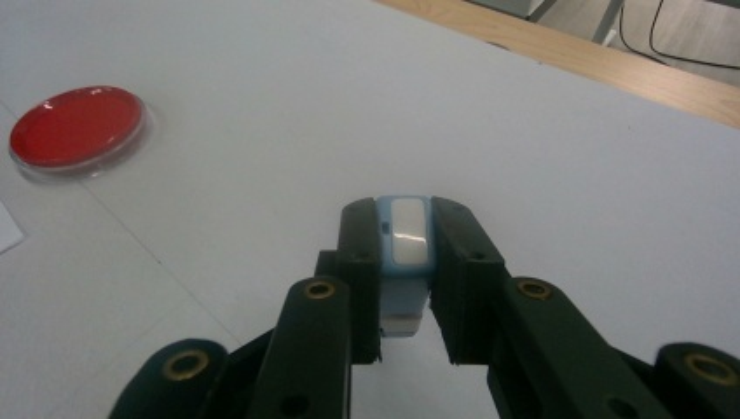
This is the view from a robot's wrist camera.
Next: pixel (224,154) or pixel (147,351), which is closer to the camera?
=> Pixel (147,351)
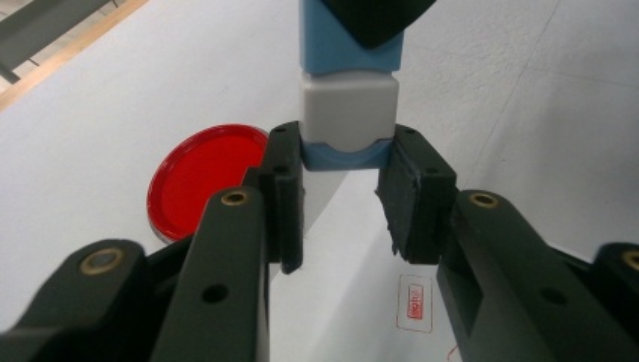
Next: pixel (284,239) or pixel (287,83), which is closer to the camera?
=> Pixel (284,239)
